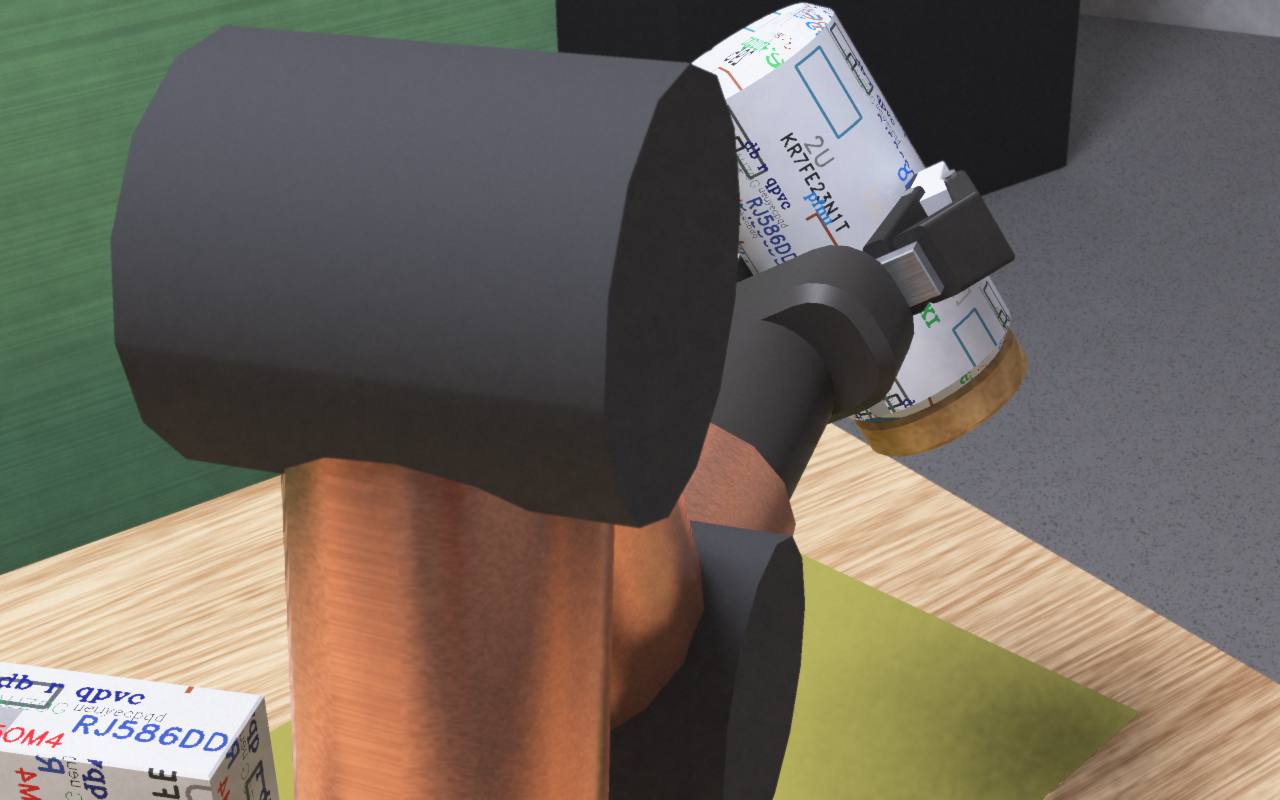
1. Along the viewing direction, how far away is the spot at pixel (862,229)? Round it. Tell me briefly.
The camera is 64 cm from the spot at pixel (862,229).
2. What's the range from the camera to the spot at pixel (438,352)? Round it. Tell me briefly.
30 cm.
3. What's the spatial distance between the spot at pixel (912,761) and the spot at pixel (902,255)? Round it. Tell me briefly.
About 29 cm apart.
4. Distance of the spot at pixel (516,611) from the lens? Round it. Tell me briefly.
Around 33 cm.
5. Which one is closer to the lens, the spot at pixel (258,297) or the spot at pixel (912,761), in this image? Tell me briefly.
The nearer one is the spot at pixel (258,297).
6. Please tell me the depth of the spot at pixel (1059,254) as seen from the camera. Round it. Tell me briefly.
Estimated at 286 cm.
7. Length of the straight line joining the spot at pixel (258,297) and the spot at pixel (438,352)? Round it. Tell me briefly.
Around 3 cm.
